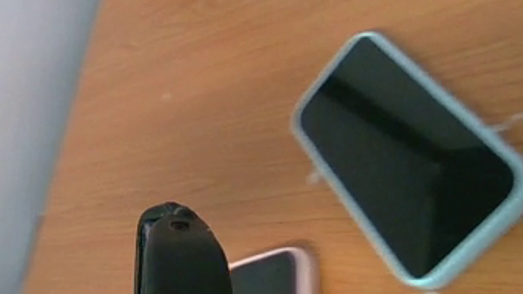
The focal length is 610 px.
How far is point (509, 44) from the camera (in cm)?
29.5
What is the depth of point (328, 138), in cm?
35.8
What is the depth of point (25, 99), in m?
0.795
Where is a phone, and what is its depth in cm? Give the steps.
Position in the image: (426, 180)
Edge pixels: (351, 212), (459, 104)
Size in pixels = √((459 - 351)² + (212 - 104)²) = 153 px
True size ≈ 7.7 cm
Depth = focal length × true size / size in pixels = 610 × 7.7 / 153 = 30.7 cm
